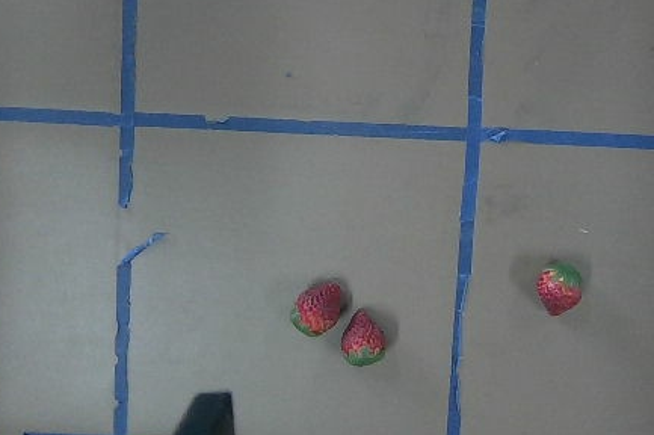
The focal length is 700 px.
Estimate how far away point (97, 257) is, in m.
0.500
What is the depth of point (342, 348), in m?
0.490
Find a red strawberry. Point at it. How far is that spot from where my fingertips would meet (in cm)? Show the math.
Where the fingertips would meet: pixel (443, 404), depth: about 16.0 cm
Red strawberry: pixel (561, 284), depth: about 48.0 cm
Forward = object depth - fingertip depth = 48.0 - 16.0 = 32.0 cm
Right of the fingertips: about 10.5 cm
Down from the fingertips: about 3.3 cm
Total distance = sqrt(forward^2 + right^2 + down^2) = sqrt(32.0^2 + 10.5^2 + 3.3^2) = 33.8 cm
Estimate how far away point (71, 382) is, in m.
0.505
